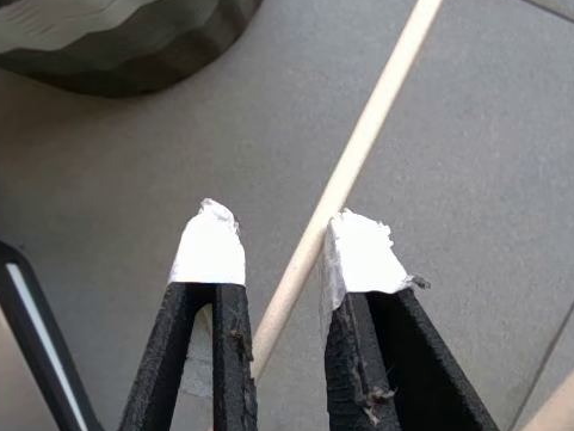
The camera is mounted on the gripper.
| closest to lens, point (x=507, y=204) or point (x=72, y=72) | Point (x=72, y=72) |
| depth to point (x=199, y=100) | 0.68 m |
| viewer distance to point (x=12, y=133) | 0.68 m |
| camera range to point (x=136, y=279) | 0.68 m |
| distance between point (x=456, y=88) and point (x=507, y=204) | 0.11 m |
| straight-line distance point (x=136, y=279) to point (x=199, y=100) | 0.17 m |
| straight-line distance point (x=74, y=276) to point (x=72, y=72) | 0.21 m |
